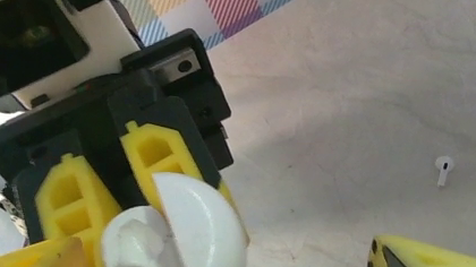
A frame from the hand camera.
gap fingertips the white stemmed earbud near x=444, y=163 - 40.6cm.
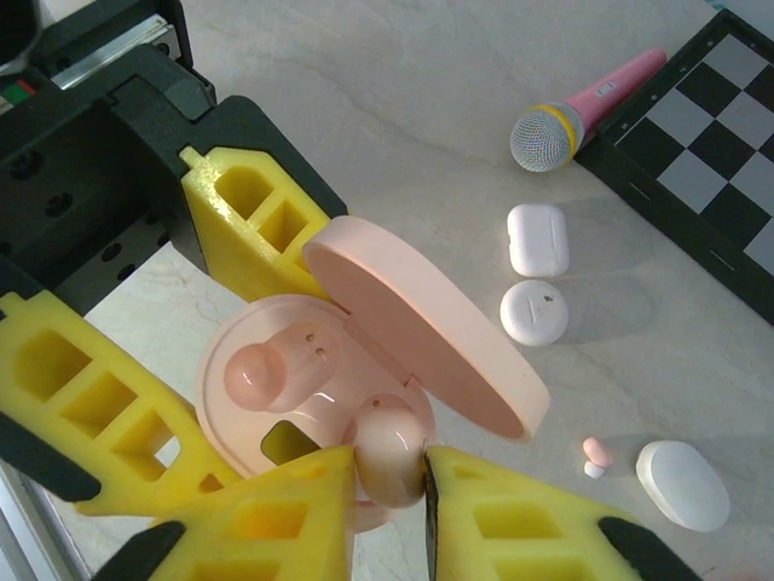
gap fingertips the pink case near x=402, y=333 - 2.7cm.
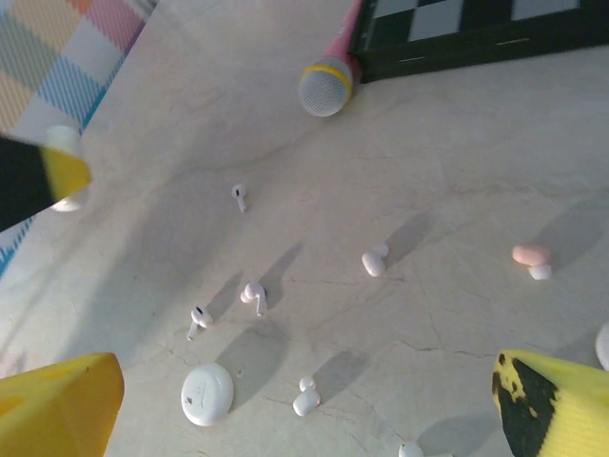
gap fingertips the black-and-white chessboard near x=402, y=37 - 32.7cm.
